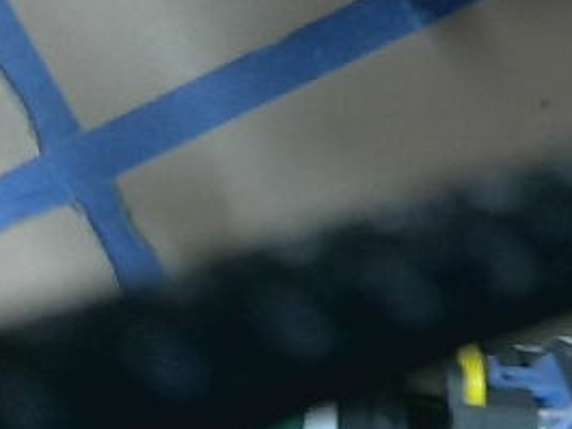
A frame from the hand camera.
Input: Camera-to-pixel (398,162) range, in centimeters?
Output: Somewhere near 19.1cm.
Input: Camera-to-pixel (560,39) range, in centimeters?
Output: Somewhere near 18.1cm.
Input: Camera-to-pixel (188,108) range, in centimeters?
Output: Somewhere near 19.3cm.
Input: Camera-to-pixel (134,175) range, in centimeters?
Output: Somewhere near 19.8cm.
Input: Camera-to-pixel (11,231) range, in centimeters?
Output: Somewhere near 20.4cm.
